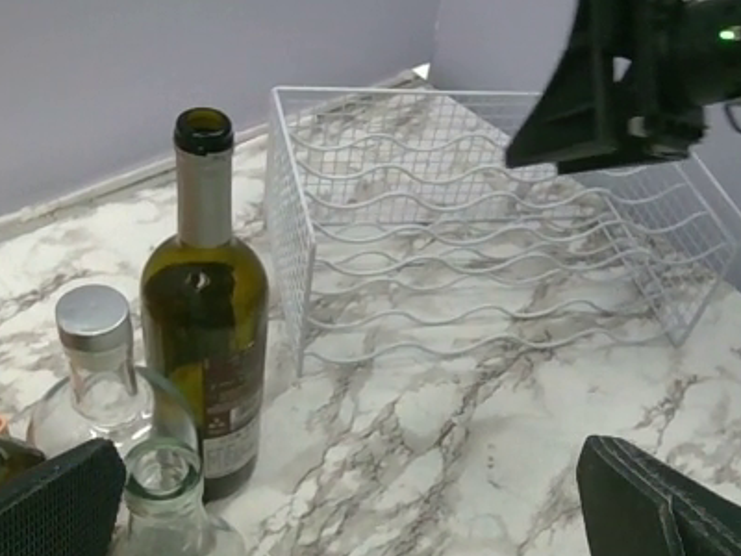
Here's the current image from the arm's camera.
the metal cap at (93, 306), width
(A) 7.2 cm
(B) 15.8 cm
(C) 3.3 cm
(C)
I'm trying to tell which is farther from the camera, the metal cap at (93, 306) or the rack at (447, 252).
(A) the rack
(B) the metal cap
(A)
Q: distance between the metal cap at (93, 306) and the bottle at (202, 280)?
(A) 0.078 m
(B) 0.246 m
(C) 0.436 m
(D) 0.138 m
(A)
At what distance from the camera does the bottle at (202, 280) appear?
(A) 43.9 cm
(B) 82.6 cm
(A)
